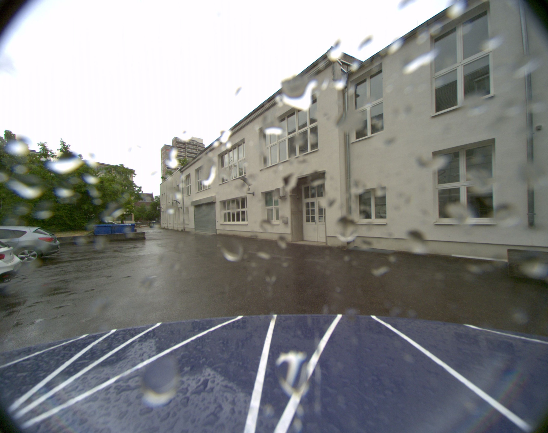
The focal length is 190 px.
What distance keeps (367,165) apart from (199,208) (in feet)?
62.4

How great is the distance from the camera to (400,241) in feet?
23.5

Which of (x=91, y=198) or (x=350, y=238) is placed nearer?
(x=350, y=238)

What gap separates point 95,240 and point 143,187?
42.1 m

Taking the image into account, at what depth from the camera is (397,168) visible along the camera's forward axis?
7.13 meters

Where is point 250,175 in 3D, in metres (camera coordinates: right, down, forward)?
(-1.74, -3.08, 13.63)

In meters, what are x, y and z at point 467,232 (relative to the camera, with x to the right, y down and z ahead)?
(5.79, 0.40, 5.79)

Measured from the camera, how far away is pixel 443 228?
20.3 feet

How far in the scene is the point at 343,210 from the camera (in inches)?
335

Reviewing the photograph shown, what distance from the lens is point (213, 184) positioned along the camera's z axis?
1887 centimetres

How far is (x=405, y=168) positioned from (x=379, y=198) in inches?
199

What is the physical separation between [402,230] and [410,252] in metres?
0.83

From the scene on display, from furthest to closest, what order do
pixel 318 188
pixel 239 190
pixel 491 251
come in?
1. pixel 239 190
2. pixel 318 188
3. pixel 491 251

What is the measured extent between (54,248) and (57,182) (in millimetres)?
17376

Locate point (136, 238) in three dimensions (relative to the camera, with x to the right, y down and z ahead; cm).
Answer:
(-1013, 146, 1406)

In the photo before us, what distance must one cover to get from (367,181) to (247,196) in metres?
8.49

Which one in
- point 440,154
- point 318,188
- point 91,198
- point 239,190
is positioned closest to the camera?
point 440,154

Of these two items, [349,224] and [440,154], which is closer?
[440,154]

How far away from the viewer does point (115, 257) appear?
356 inches

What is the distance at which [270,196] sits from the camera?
13110 millimetres

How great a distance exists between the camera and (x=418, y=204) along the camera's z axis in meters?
6.69

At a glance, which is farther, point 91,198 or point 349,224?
point 91,198

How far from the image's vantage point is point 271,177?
1190 cm
